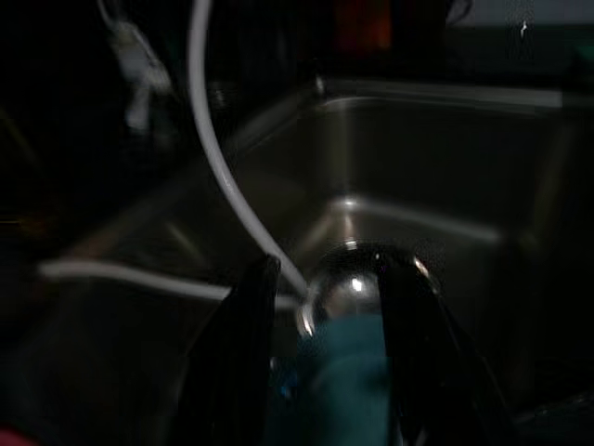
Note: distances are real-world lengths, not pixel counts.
Euclidean distance pixel (394, 95) to pixel (45, 263) ... 16.3 inches
sensor-to-pixel (394, 95) distance ... 18.9 inches
closer: pixel (345, 27) or pixel (68, 350) ... Pixel (68, 350)
farther object (pixel (143, 75) | pixel (536, 290)) ... Pixel (536, 290)
measured depth of pixel (132, 163) ... 14.2 inches
viewer distance to pixel (45, 263) ... 10.7 inches
